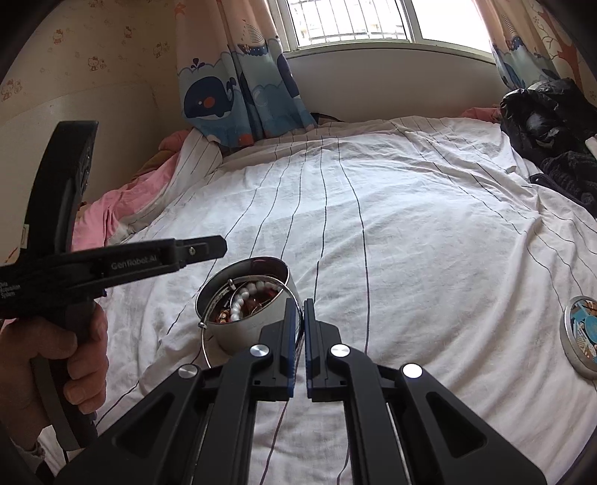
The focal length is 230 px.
Q1. Report the point-to-point distance between the spot at pixel (422, 161) and the spot at pixel (265, 147). Report lengths in meters. No need to be exact.
A1. 0.55

Q2. For the spot at pixel (174, 261) and the spot at pixel (323, 129), which is farther from the camera?
A2. spot at pixel (323, 129)

Q3. How far back from the lens is the spot at pixel (265, 147), in meters? No need to be exact.
A3. 0.79

Q4. what depth is the spot at pixel (202, 160) at
Report lengths in meters. No need to be exact.
A4. 0.74

